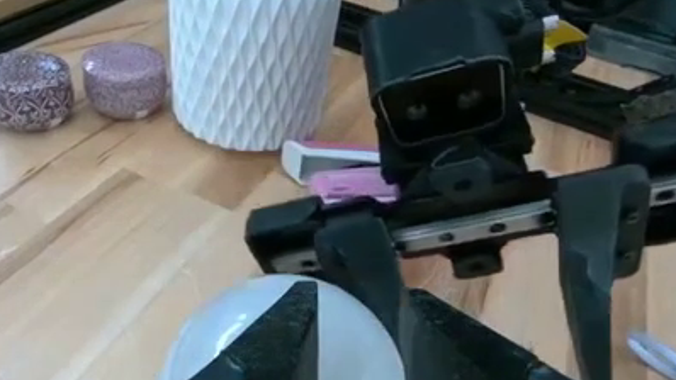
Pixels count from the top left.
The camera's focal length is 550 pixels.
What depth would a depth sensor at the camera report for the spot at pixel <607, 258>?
0.188 m
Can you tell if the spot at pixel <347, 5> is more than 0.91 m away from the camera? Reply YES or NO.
NO
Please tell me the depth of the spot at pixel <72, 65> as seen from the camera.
0.457 m
